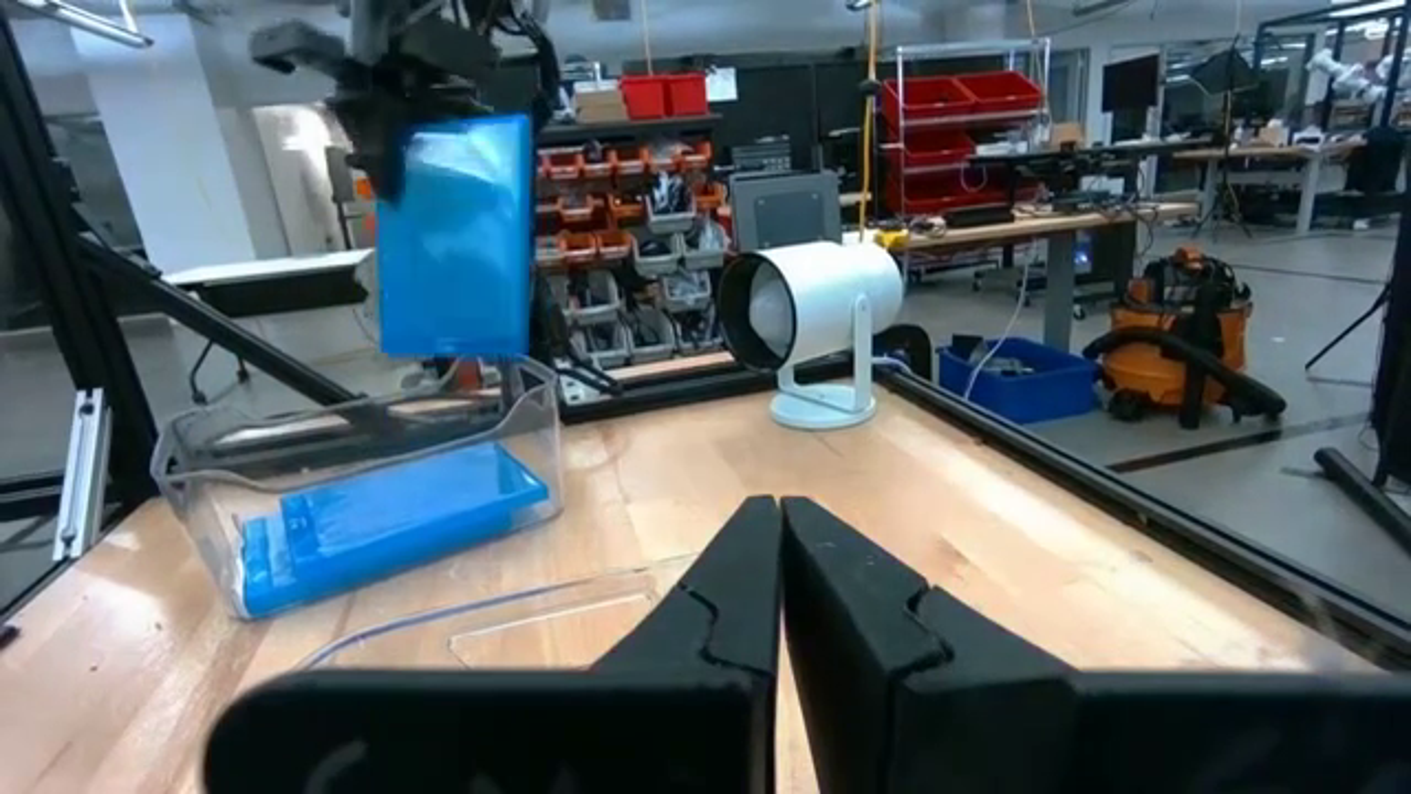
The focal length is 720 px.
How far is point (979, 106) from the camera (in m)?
3.431
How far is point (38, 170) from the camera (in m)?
0.554
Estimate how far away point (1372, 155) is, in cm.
449.3
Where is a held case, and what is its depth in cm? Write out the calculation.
Position in the image: (457, 230)
Edges: (456, 120), (456, 356)
Apparent span = 356 − 120 = 236 px
True span ≈ 17.9 cm
Depth = focal length × true span ÷ apparent span = 720 × 17.9 ÷ 236 = 54.6 cm
